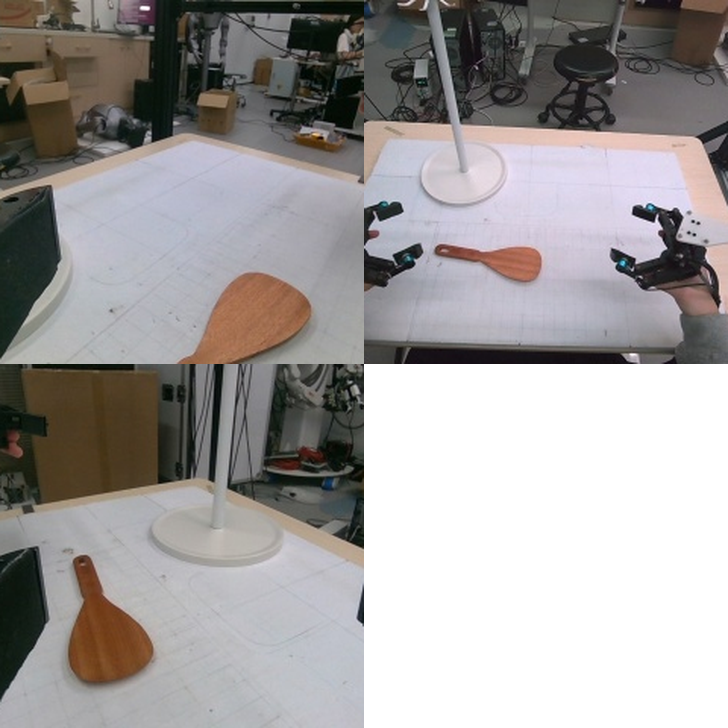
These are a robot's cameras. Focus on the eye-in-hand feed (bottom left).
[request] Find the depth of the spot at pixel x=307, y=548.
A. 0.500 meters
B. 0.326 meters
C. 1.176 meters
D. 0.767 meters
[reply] A
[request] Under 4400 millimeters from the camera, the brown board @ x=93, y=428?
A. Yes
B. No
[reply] A
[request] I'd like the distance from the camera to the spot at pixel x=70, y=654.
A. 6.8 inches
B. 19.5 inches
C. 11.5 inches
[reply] C
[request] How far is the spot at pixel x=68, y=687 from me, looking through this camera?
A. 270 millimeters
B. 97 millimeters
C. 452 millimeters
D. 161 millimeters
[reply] A
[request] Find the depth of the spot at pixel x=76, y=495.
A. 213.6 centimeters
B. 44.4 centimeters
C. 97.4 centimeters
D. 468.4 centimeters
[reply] A
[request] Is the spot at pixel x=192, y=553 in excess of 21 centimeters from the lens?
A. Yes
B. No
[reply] A
